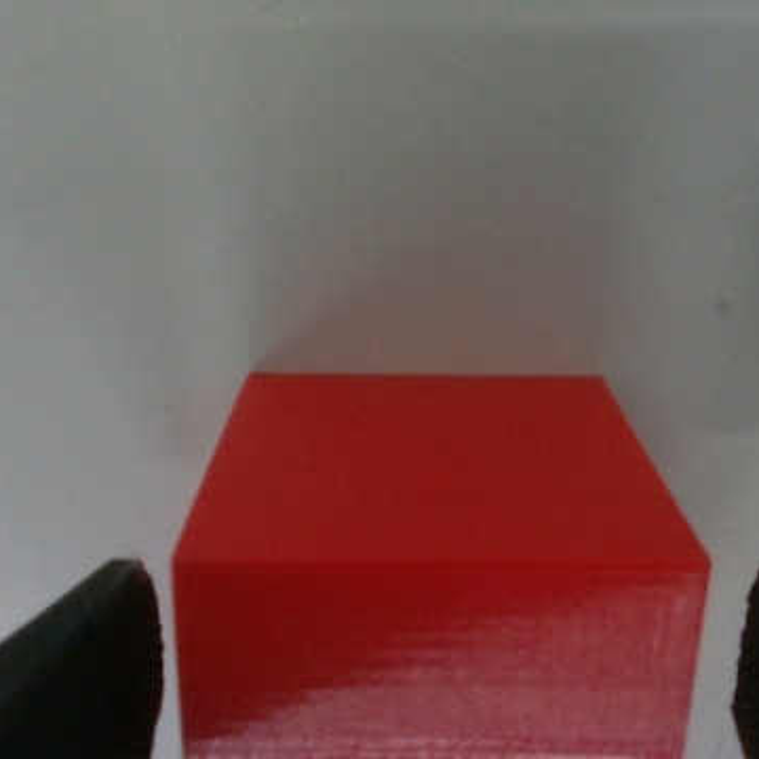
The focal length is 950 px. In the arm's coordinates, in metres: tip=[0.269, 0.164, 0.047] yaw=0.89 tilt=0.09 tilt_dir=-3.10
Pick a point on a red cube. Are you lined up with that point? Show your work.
Red cube: at (441, 553)
Where the gripper would land: (453, 632)
Offset right in the picture ≈ -0.002 m
Offset up in the picture ≈ 0.019 m
Picture right, in the arm's axes = (cos(yaw), sin(yaw)) = (cos(0.89), sin(0.89)) = (0.629, 0.777)
Picture up, in the arm's axes = (-sin(yaw), cos(yaw)) = (-0.777, 0.629)
Move = offset right * picture right + offset up * picture up = -0.002 * (0.629, 0.777) + 0.019 * (-0.777, 0.629) = (-0.016, 0.010) m
New position = tip + move = (0.269, 0.164) + (-0.016, 0.010) = (0.253, 0.174) m
Distance to move = sqrt((-0.016)^2 + 0.010^2) = 0.019 m
Lined up (within 0.02 m)? 0.019 < 0.02, so yes
